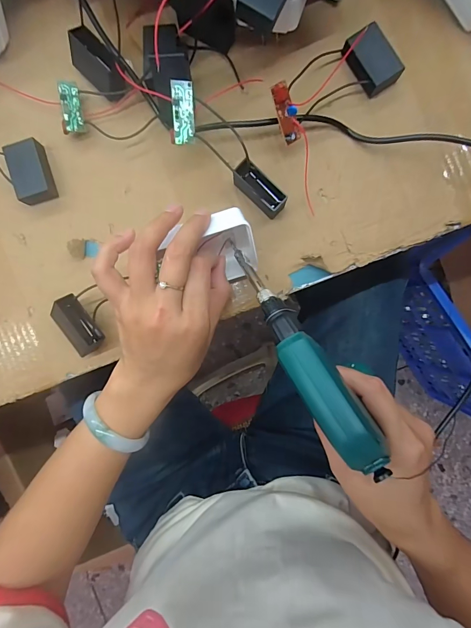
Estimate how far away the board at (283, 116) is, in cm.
27.5
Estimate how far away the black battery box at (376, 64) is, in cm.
29.7
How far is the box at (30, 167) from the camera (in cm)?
30.2
